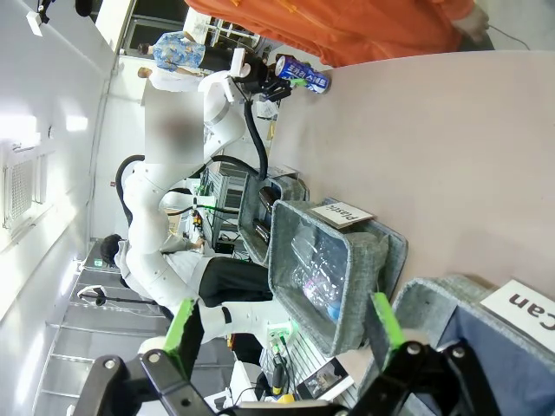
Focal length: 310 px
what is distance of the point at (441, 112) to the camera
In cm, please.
41.1 cm
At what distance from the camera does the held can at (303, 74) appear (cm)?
69.9 cm
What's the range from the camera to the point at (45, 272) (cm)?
304.9 cm
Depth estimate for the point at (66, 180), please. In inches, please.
141.9 in
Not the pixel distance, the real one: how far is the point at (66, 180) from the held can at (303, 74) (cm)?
417.1 cm
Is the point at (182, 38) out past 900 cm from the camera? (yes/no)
No
